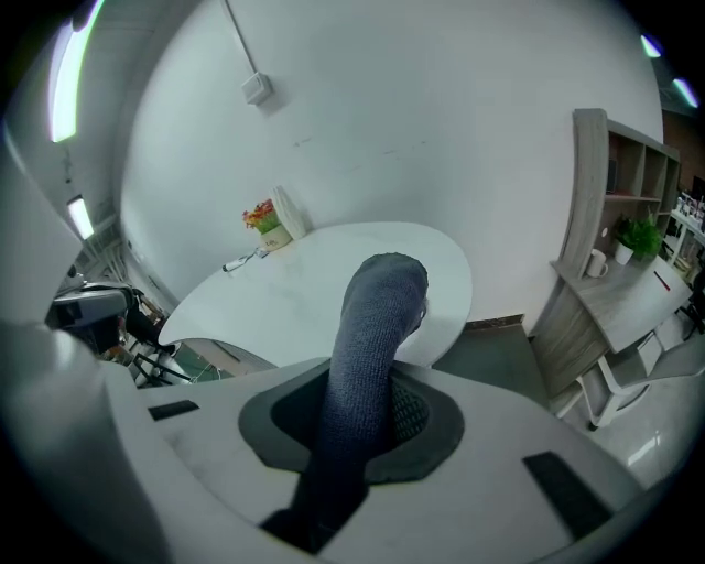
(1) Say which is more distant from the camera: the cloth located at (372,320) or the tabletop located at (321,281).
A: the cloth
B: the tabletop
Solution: B
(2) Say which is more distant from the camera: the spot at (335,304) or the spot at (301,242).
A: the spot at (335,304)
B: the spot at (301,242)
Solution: B
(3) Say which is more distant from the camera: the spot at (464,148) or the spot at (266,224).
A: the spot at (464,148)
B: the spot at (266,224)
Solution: B
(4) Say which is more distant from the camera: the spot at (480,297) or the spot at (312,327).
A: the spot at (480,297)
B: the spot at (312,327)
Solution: A
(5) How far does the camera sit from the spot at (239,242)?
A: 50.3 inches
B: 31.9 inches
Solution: B
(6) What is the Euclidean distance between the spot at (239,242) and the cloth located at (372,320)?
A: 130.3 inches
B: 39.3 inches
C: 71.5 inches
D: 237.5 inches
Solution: B
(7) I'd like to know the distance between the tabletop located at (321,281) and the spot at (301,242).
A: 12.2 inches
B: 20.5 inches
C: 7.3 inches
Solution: A
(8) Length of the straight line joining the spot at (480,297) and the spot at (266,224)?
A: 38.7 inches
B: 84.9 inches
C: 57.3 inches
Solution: A
